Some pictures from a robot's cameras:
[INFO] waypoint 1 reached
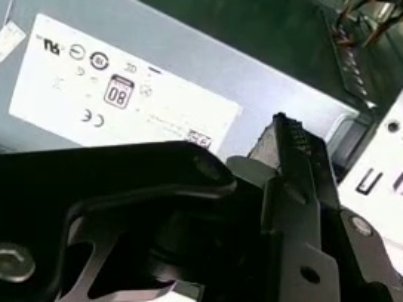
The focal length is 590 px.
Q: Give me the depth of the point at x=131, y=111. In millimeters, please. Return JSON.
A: {"answer_mm": 223}
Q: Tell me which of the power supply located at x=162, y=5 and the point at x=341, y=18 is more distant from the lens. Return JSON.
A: {"answer": "point at x=341, y=18"}
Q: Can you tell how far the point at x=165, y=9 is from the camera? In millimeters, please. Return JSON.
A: {"answer_mm": 208}
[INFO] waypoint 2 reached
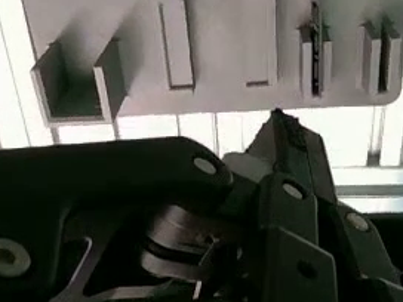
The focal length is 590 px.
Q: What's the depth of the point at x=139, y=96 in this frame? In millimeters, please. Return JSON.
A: {"answer_mm": 353}
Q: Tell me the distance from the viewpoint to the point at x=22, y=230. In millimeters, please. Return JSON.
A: {"answer_mm": 81}
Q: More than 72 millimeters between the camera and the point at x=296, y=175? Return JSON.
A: {"answer": true}
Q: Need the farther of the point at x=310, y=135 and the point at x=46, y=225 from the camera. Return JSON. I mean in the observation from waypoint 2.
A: {"answer": "point at x=310, y=135"}
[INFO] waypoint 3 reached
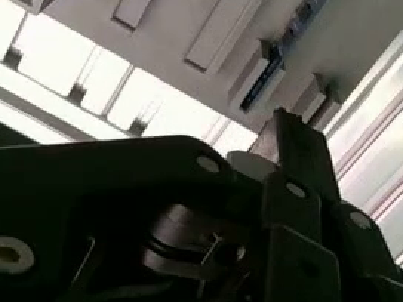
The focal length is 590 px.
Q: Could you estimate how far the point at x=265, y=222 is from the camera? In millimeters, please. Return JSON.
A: {"answer_mm": 108}
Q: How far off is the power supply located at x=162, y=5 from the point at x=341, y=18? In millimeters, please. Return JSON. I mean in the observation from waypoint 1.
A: {"answer_mm": 112}
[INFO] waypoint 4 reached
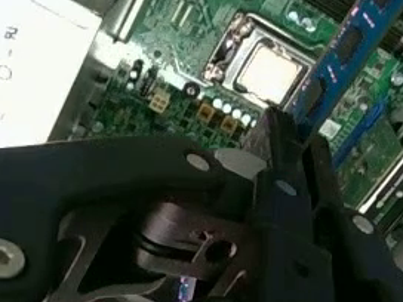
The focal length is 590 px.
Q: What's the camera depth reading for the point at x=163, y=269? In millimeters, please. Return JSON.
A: {"answer_mm": 108}
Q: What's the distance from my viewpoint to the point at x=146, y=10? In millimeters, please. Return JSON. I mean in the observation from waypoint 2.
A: {"answer_mm": 327}
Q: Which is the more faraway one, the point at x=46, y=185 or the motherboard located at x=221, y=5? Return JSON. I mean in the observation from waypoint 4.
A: {"answer": "motherboard located at x=221, y=5"}
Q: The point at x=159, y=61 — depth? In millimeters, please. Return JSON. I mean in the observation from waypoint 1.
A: {"answer_mm": 213}
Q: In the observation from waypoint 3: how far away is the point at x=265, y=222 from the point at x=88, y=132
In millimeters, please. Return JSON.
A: {"answer_mm": 269}
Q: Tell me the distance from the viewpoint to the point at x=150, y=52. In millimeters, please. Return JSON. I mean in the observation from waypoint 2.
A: {"answer_mm": 338}
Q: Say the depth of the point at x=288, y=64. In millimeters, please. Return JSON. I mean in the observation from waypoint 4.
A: {"answer_mm": 377}
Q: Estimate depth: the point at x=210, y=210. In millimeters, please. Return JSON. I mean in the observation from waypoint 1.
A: {"answer_mm": 111}
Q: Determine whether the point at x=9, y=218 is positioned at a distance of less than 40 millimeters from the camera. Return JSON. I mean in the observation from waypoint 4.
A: {"answer": false}
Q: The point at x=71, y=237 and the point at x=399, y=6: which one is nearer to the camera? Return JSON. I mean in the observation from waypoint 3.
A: {"answer": "point at x=71, y=237"}
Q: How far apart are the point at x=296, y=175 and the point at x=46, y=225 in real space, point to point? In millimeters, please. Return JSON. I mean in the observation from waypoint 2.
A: {"answer_mm": 63}
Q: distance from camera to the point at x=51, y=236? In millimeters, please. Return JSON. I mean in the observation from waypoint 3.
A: {"answer_mm": 82}
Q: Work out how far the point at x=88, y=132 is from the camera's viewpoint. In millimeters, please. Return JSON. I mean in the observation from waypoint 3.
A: {"answer_mm": 364}
